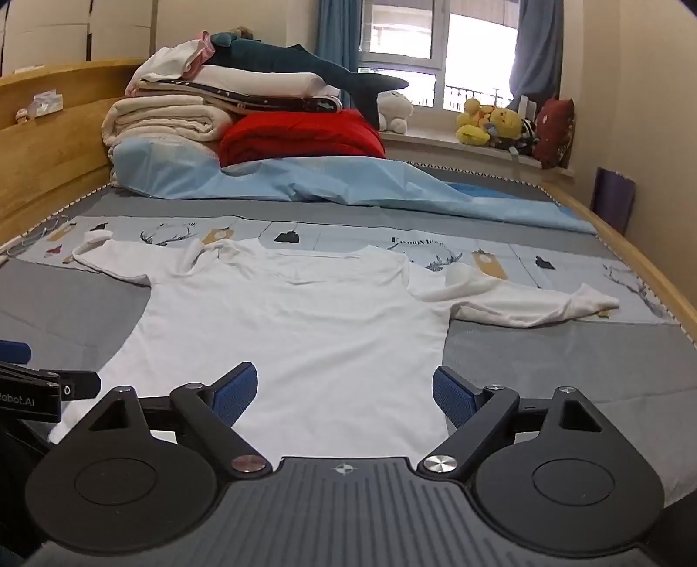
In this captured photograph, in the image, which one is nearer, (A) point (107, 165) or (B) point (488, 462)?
(B) point (488, 462)

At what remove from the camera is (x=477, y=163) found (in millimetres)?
1406

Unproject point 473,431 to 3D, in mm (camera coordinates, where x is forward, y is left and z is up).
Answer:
(68, -30, -32)

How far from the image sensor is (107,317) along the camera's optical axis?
0.46m

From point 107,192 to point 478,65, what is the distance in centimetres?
242.5

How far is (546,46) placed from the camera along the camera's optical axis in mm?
1315

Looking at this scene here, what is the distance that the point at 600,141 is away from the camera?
106.9cm

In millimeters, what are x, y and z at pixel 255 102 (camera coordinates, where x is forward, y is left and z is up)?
(1005, 324, 689)

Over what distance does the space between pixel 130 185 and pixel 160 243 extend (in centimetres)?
54.6

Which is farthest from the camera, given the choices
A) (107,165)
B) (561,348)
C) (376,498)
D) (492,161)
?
(492,161)

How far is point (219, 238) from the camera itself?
2.376 ft

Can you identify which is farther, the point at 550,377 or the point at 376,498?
the point at 550,377

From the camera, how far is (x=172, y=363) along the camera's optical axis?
389mm

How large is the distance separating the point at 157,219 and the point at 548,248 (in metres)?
1.11

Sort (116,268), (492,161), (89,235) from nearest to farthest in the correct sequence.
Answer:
(116,268), (89,235), (492,161)

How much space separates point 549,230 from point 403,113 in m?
0.93

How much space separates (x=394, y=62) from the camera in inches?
74.59

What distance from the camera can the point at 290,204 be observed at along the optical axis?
937mm

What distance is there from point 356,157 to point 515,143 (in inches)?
40.52

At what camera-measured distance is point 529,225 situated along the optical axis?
0.92 meters

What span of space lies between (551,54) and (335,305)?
2.19 m

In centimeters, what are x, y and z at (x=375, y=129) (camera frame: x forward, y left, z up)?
(112.8, -11.2, 62.1)

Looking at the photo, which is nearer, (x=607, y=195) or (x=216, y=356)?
(x=216, y=356)
